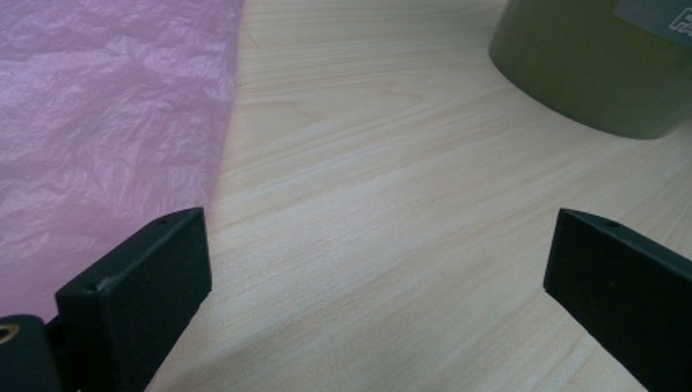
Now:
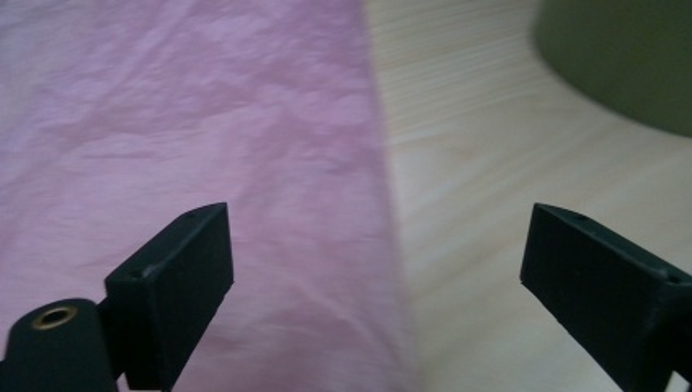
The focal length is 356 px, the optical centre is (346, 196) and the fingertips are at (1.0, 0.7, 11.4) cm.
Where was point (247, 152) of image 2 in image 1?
[79, 90]
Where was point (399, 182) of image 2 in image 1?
[238, 133]
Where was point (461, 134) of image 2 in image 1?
[312, 102]
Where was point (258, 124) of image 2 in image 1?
[99, 67]
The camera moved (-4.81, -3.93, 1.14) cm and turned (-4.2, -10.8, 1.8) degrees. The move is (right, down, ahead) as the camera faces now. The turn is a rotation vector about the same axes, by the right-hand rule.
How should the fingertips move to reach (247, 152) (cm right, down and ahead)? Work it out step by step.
In image 1: (79, 90)
Lens distortion: small
With the camera's turn undone = (79, 90) rotated by (4.2, 10.8, -1.8) degrees = (164, 81)
Shift in x = 164 - 247 = -83 px
Pixels from centre = 164 - 346 = -182 px
Depth = (focal length × move right - pixels from centre × move ahead) / shift = (356 × (-4.81) - (-182) × 1.14) / (-83) = (-1712.36 - (-207.48)) / (-83) = -1504.88 / (-83) = 18.1 cm
Right of the camera = (x - centre x) × depth / focal length = (247 - 346) × 18.1 / 356 = -5.0 cm
Down from the camera = (y - centre y) × depth / focal length = (152 - 196) × 18.1 / 356 = -2.2 cm
From the fingertips = (right, down, depth) - fingertips = (-5.0, -2.2, 18.1) - (1.0, 0.7, 11.4) = (-6.0, -2.9, 6.7) cm
Between the fingers? no
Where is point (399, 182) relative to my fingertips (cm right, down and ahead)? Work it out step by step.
In image 1: (238, 133)
Lens distortion: small
With the camera's turn undone = (238, 133) rotated by (4.2, 10.8, -1.8) degrees = (305, 111)
Shift in x = 305 - 399 = -94 px
Pixels from centre = 305 - 346 = -41 px
Depth = (focal length × move right - pixels from centre × move ahead) / shift = (356 × (-4.81) - (-41) × 1.14) / (-94) = (-1712.36 - (-46.74)) / (-94) = -1665.62 / (-94) = 17.7 cm
Right of the camera = (x - centre x) × depth / focal length = (399 - 346) × 17.7 / 356 = 2.6 cm
Down from the camera = (y - centre y) × depth / focal length = (182 - 196) × 17.7 / 356 = -0.7 cm
From the fingertips = (right, down, depth) - fingertips = (2.6, -0.7, 17.7) - (1.0, 0.7, 11.4) = (1.6, -1.4, 6.3) cm
Between the fingers? no
